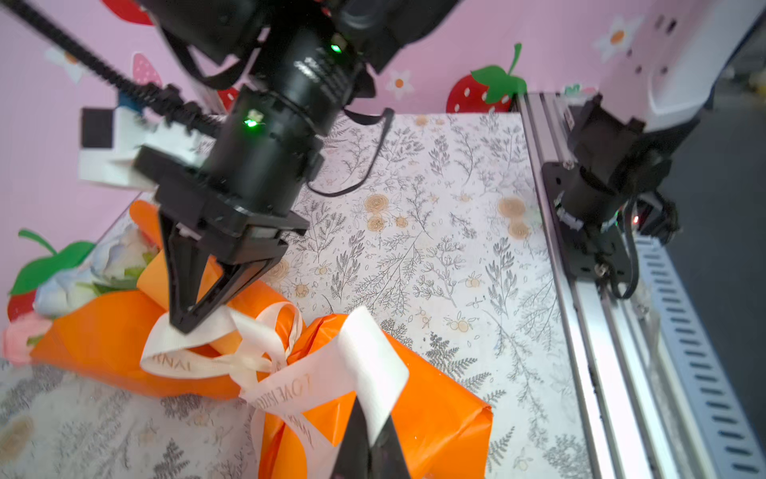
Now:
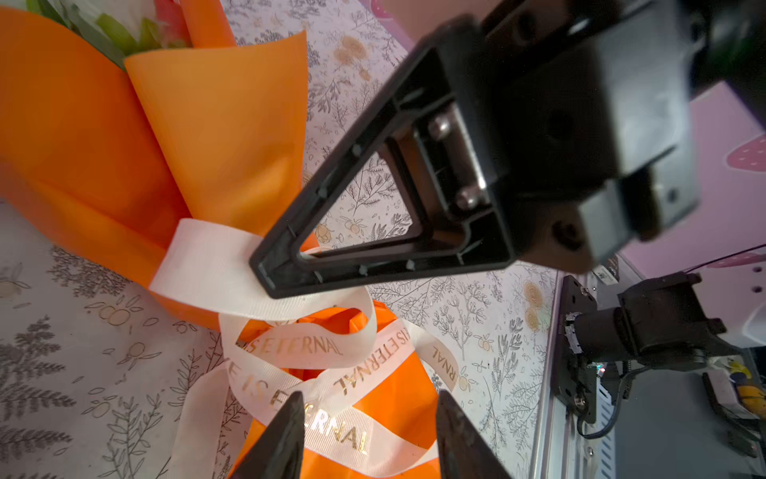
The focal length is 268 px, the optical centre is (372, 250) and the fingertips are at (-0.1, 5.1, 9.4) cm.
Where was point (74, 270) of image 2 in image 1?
[175, 406]
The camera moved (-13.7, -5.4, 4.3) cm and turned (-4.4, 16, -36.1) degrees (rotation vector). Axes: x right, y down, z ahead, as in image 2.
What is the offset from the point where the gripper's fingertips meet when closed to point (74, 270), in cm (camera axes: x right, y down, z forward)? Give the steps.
In image 1: (175, 406)
Lens distortion: small, but non-square pixels can throw off triangulation
Depth ≈ 18.1 cm
Right of the camera ≈ -20.2 cm
Down from the camera ≈ 1.2 cm
From the fingertips = (right, down, depth) - fingertips = (-20.2, 1.2, 18.1) - (-0.1, 5.1, 9.4) = (-20.1, -3.9, 8.7) cm
If I closed now, would that point be between the fingertips? no
